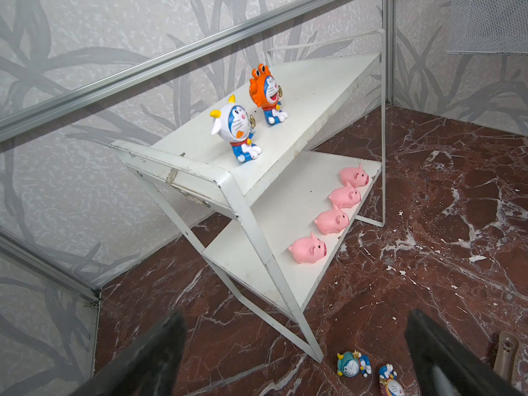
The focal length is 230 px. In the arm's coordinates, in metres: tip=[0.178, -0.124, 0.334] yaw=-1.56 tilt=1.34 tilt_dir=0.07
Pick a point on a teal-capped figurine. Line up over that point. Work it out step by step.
Teal-capped figurine: at (354, 363)
Spot straight below the gripper: below the image
Gap right in the image ≈ 0.014 m
Gap up in the image ≈ 0.063 m
Image right, in the arm's axes = (cos(yaw), sin(yaw)) = (cos(-1.56), sin(-1.56)) = (0.011, -1.000)
Image up, in the arm's axes = (-sin(yaw), cos(yaw)) = (1.000, 0.011)
Move = gap right × image right + gap up × image up = 0.014 × (0.011, -1.000) + 0.063 × (1.000, 0.011) = (0.063, -0.013) m
New position = tip + move = (0.178, -0.124) + (0.063, -0.013) = (0.241, -0.137) m
Length of the move = √(0.063² + (-0.013)²) = 0.064 m
Lined up to begin with (within 0.02 m)? 0.064 ≥ 0.02, so no
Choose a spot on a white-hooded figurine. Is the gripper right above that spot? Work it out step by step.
White-hooded figurine: at (233, 125)
Spot straight below the gripper: below the image
Gap right in the image ≈ -0.037 m
Gap up in the image ≈ 0.122 m
Image right, in the arm's axes = (cos(yaw), sin(yaw)) = (cos(-1.56), sin(-1.56)) = (0.011, -1.000)
Image up, in the arm's axes = (-sin(yaw), cos(yaw)) = (1.000, 0.011)
Move = gap right × image right + gap up × image up = -0.037 × (0.011, -1.000) + 0.122 × (1.000, 0.011) = (0.122, 0.038) m
New position = tip + move = (0.178, -0.124) + (0.122, 0.038) = (0.300, -0.086) m
Length of the move = √(0.122² + 0.038²) = 0.128 m
Lined up (within 0.02 m)? 0.128 ≥ 0.02, so no
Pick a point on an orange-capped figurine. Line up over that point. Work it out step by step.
Orange-capped figurine: at (267, 93)
Spot straight below the gripper: below the image
Gap right in the image ≈ -0.015 m
Gap up in the image ≈ 0.176 m
Image right, in the arm's axes = (cos(yaw), sin(yaw)) = (cos(-1.56), sin(-1.56)) = (0.011, -1.000)
Image up, in the arm's axes = (-sin(yaw), cos(yaw)) = (1.000, 0.011)
Move = gap right × image right + gap up × image up = -0.015 × (0.011, -1.000) + 0.176 × (1.000, 0.011) = (0.176, 0.017) m
New position = tip + move = (0.178, -0.124) + (0.176, 0.017) = (0.354, -0.107) m
Length of the move = √(0.176² + 0.017²) = 0.177 m
Lined up to begin with (within 0.02 m)? 0.177 ≥ 0.02, so no
